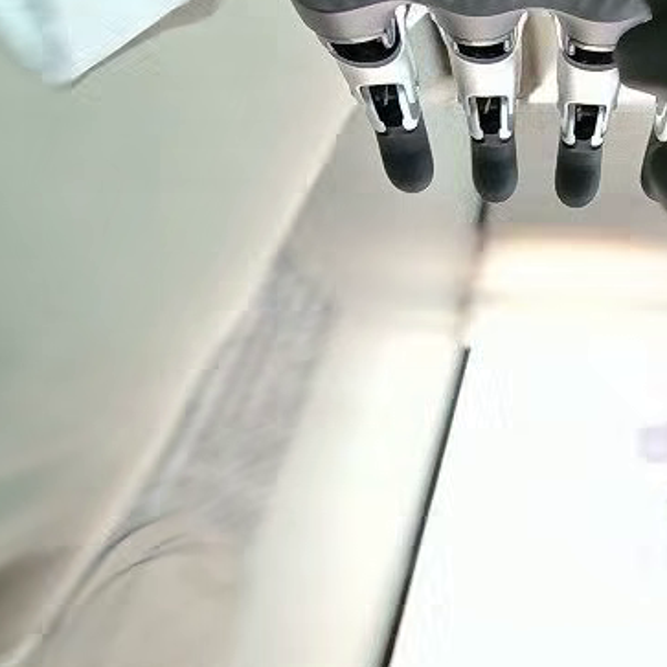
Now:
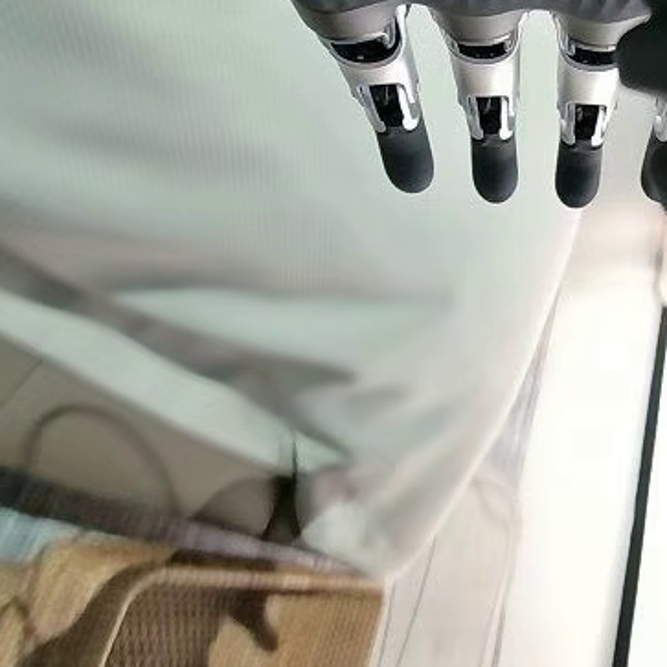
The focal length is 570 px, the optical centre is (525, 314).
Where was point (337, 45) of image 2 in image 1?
on the gripper
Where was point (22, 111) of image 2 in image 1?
out of view
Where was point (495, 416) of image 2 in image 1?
[123, 483]
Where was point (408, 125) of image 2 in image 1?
on the gripper
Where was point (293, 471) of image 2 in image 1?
out of view
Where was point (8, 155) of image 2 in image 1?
out of view
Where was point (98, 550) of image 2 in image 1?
out of view
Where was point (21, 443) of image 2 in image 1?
out of view
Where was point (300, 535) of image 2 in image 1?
out of view
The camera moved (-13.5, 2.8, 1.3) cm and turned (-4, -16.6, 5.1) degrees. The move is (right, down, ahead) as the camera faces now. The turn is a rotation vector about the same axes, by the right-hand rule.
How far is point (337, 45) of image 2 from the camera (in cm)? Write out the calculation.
Match in image 1: it moves with the camera, so can't triangulate
Depth by eye ~ 11.4 cm
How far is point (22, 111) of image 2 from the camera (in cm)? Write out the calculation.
Match in image 1: out of view, so can't triangulate
Depth by eye ~ 21.1 cm
